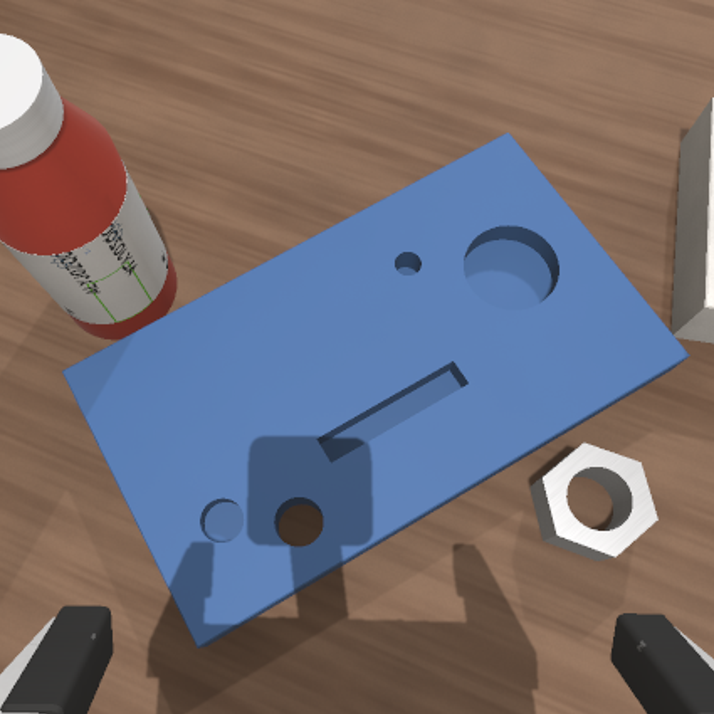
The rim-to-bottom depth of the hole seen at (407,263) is 12 millimeters.
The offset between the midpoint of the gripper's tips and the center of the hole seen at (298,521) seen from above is 37 millimeters.
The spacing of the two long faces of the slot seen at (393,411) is 10 millimeters.
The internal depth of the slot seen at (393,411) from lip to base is 10 millimeters.
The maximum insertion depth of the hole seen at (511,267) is 10 millimeters.
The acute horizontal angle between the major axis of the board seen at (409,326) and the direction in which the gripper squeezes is 31°.
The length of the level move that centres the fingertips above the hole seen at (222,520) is 54 millimeters.
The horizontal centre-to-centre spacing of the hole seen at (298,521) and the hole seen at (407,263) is 100 millimeters.
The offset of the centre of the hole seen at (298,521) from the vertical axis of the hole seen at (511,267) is 117 millimeters.
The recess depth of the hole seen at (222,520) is 7 millimeters.
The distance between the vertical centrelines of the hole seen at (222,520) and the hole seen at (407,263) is 112 millimeters.
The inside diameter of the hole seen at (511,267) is 34 millimeters.
